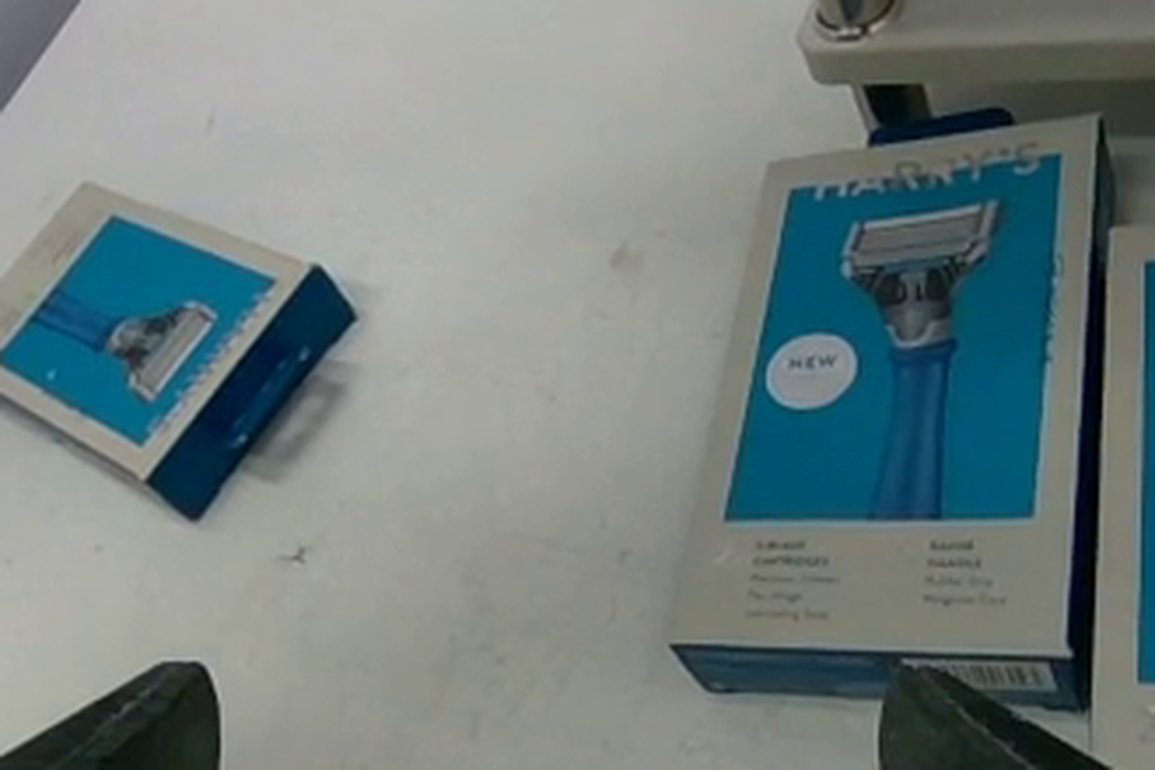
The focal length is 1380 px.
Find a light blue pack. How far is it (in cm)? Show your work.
Position in the image: (894, 519)
Opposite edges: (719, 397), (1090, 414)
Apparent size = sqrt((1090 - 719)^2 + (414 - 397)^2) = 371 px
Real size ≈ 11.1 cm
Distance = focal length * real size / apparent size = 1380 * 11.1 / 371 = 41.3 cm
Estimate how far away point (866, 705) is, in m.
0.402
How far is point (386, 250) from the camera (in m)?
0.606
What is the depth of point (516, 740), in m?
0.447
